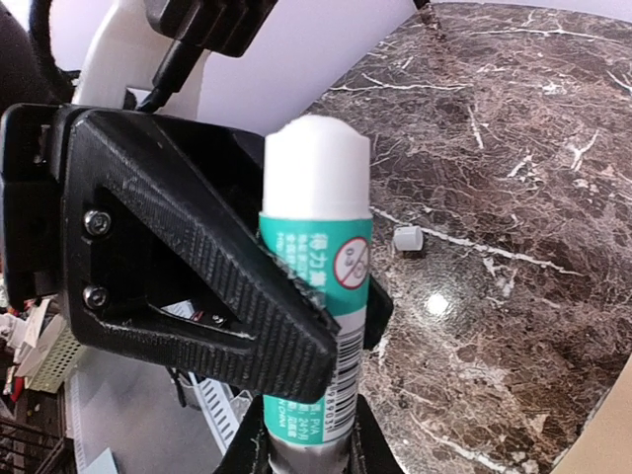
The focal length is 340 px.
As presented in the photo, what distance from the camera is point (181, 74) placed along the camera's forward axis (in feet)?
0.310

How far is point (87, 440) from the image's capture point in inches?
17.74

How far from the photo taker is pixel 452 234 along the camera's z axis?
31.3 centimetres

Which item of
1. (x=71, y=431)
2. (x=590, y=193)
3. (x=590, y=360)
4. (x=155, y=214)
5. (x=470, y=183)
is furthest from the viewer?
(x=71, y=431)

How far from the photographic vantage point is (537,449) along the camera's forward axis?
17.2cm

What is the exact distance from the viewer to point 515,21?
0.427m

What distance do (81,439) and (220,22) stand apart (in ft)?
2.320

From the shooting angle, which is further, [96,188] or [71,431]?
[71,431]

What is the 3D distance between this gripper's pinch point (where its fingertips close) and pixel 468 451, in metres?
0.197

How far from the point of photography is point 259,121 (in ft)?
2.000

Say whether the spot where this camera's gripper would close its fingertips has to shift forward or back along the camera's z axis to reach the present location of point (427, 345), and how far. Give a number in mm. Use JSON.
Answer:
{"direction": "forward", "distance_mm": 176}

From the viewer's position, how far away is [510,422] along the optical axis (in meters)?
0.196

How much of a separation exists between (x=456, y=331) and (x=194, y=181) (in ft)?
0.860

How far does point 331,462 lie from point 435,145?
0.393 m

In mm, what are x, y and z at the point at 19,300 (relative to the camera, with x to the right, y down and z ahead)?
(-88, 19, 76)

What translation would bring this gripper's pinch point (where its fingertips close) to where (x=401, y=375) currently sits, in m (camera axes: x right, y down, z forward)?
(0.081, 0.067, 0.174)

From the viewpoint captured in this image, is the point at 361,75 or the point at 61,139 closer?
the point at 61,139

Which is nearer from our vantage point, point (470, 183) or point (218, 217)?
point (218, 217)

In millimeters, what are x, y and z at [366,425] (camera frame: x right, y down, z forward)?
(14, 44, 70)

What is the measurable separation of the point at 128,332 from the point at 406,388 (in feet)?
0.819

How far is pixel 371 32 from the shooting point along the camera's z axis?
0.638 meters

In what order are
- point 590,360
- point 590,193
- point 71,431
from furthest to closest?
point 71,431
point 590,193
point 590,360

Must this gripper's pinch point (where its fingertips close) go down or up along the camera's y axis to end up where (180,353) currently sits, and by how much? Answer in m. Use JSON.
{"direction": "up", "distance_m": 0.027}

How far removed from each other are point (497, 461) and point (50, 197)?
0.970 feet

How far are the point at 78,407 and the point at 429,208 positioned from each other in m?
0.726

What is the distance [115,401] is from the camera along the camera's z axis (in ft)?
1.517

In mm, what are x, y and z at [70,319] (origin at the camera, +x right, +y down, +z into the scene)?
(-65, 22, 75)
